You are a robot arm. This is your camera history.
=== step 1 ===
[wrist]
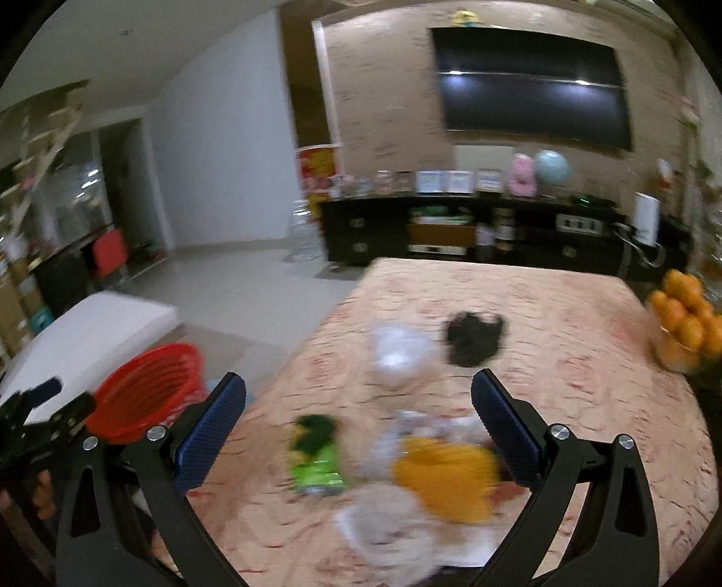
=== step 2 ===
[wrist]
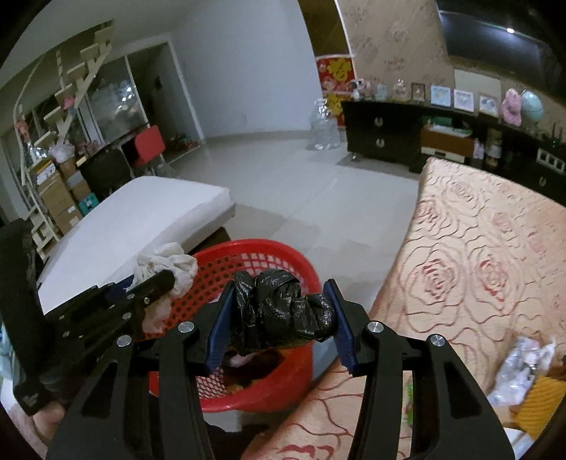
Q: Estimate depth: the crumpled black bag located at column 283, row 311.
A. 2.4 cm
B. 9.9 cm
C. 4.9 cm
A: B.
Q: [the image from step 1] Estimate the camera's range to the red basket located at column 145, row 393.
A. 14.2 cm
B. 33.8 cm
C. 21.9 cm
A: B.
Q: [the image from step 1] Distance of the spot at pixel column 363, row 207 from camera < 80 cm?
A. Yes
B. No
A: B.
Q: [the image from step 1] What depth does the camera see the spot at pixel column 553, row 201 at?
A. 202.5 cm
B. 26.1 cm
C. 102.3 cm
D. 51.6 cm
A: C.
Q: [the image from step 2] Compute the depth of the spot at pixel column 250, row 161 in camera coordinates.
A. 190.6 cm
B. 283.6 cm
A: A.
